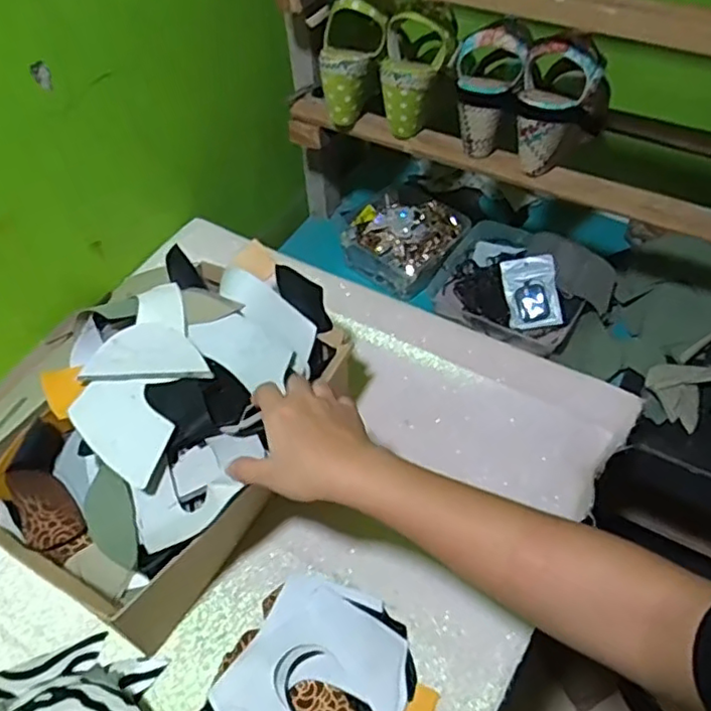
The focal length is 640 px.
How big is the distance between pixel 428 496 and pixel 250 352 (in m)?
0.25

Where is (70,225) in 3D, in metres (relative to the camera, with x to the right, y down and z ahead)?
(-0.312, -0.143, 0.698)

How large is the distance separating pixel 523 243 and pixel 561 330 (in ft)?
0.58

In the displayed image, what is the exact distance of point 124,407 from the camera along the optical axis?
54.7cm

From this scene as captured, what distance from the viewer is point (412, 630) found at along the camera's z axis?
558mm

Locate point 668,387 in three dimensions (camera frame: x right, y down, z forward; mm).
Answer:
(401, 41, 815)

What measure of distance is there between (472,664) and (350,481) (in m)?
0.24

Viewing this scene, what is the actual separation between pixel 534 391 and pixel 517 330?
16.3cm

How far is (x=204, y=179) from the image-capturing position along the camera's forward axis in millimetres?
888

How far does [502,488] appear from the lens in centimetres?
64.8

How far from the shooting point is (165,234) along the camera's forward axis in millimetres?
856

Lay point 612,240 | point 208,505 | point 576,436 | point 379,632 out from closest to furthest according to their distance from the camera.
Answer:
point 208,505 → point 379,632 → point 576,436 → point 612,240

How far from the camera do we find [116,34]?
66.7 cm

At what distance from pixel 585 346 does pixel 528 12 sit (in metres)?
0.43

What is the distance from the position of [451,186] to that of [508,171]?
1.194 ft

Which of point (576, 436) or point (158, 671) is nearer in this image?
point (158, 671)

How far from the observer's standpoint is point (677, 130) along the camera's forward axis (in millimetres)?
801

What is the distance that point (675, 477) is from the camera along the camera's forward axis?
80.2 centimetres

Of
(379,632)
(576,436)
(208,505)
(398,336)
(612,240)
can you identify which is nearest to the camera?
(208,505)

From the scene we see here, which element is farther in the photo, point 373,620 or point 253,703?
point 373,620

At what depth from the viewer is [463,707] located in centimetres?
52.0

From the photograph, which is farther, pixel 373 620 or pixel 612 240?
pixel 612 240

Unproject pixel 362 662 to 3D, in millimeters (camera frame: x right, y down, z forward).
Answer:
(6, 259, 538)
